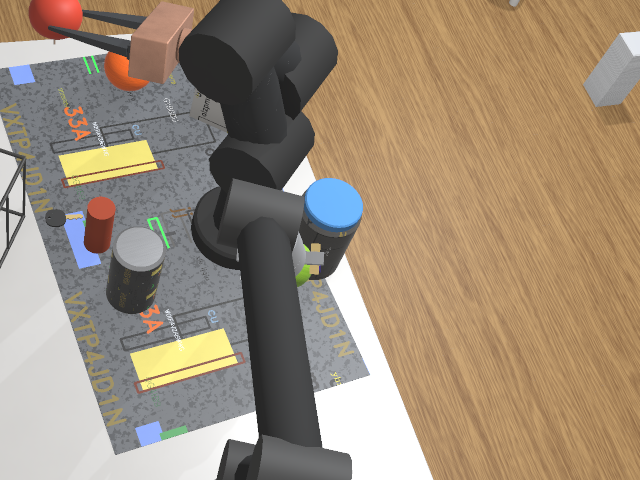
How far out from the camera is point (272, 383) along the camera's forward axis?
872 mm

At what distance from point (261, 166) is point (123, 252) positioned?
0.20 m

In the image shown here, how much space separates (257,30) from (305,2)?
74.46 inches

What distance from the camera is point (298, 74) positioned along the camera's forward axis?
1218mm

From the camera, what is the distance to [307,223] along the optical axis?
132.5 centimetres

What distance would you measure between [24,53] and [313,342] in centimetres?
63.1

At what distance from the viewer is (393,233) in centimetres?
257.0

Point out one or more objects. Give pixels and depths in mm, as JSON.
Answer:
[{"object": "key", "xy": [59, 217], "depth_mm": 1371}, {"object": "cylinder", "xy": [99, 225], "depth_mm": 1301}]

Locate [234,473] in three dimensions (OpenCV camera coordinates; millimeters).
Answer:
(-91, 247, 1050)

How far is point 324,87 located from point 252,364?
195.7 cm

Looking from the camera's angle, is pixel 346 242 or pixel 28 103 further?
pixel 28 103

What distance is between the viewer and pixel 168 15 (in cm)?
128.0

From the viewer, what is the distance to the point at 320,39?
4.124 ft

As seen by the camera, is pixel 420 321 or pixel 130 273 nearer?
pixel 130 273

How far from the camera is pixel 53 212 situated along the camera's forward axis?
137.2 cm

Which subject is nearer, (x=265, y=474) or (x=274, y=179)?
(x=265, y=474)

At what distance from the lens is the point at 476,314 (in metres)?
2.50

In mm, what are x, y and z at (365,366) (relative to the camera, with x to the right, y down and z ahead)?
(63, 175, 1371)
